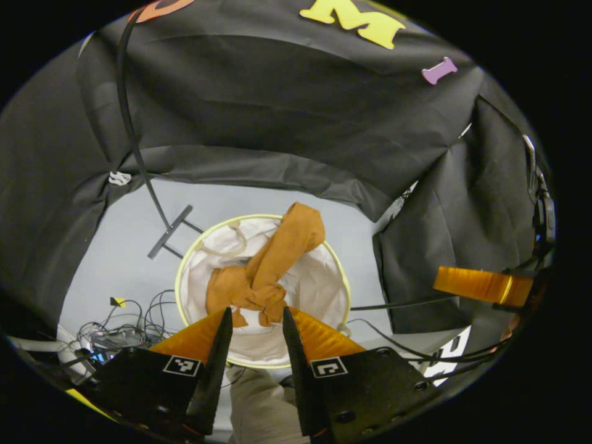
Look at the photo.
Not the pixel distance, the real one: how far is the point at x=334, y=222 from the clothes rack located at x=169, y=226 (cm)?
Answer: 83.3 centimeters
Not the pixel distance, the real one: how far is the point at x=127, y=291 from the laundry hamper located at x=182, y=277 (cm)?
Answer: 51.7 centimeters
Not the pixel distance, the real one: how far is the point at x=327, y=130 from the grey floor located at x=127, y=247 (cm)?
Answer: 101.4 centimeters
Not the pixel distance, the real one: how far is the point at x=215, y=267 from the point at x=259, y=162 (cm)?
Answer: 59.1 centimeters
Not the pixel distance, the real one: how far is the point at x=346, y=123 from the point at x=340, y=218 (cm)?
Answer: 60.8 centimeters
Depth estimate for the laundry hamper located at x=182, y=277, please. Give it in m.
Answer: 0.332 meters
